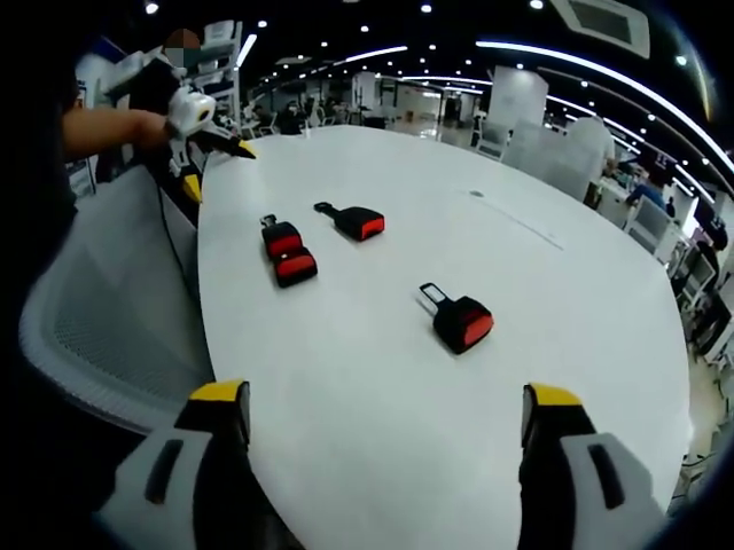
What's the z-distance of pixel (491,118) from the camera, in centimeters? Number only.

362.2

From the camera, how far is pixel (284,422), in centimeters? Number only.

16.0

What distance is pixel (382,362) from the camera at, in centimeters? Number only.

20.8

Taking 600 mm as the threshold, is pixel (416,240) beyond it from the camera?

No

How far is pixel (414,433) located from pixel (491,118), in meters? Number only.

5.344

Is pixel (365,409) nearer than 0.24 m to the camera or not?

Yes

